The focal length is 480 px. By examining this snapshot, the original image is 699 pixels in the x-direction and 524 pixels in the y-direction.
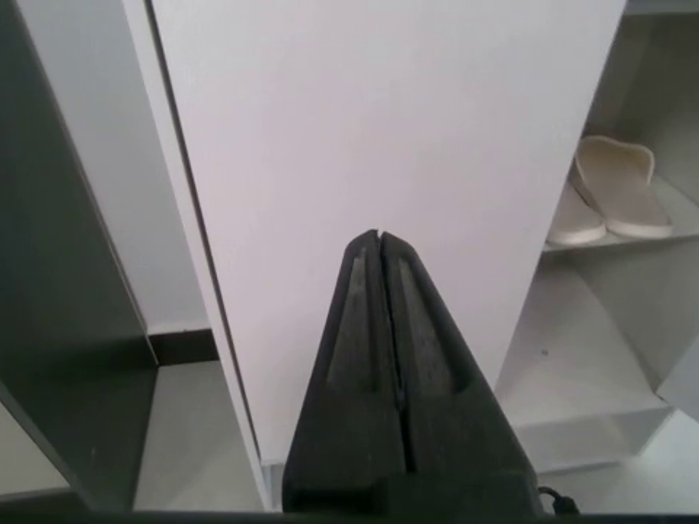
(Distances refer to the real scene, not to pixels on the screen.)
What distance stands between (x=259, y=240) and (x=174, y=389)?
511 millimetres

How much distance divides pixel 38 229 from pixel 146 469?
369mm

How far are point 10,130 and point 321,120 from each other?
325 mm

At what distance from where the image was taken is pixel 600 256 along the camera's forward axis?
0.671m

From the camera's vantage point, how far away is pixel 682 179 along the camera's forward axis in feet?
1.712

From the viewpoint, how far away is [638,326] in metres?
0.601

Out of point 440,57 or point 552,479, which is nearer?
point 440,57

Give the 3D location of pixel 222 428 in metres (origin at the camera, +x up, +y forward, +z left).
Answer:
(-0.243, 0.684, 0.186)

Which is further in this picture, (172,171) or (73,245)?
(73,245)

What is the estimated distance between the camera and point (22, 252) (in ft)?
1.376

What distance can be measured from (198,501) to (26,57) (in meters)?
0.546

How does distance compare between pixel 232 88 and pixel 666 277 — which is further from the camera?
pixel 666 277

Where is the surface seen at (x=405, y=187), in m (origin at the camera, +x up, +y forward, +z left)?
(0.048, 0.306, -0.036)

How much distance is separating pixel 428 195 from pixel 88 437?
1.497ft

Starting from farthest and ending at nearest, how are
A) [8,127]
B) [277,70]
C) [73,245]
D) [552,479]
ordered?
[552,479]
[73,245]
[8,127]
[277,70]

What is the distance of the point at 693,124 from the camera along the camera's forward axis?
1.652 feet

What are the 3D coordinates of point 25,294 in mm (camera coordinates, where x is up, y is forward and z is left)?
(-29, 419, 291)

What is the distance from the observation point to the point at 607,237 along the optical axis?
1.546 feet

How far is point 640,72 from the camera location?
1.898 feet

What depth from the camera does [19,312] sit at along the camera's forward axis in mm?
407

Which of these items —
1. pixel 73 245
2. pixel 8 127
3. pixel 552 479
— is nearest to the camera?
pixel 8 127

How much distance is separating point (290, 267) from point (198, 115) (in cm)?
12.1

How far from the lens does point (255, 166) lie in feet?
0.922
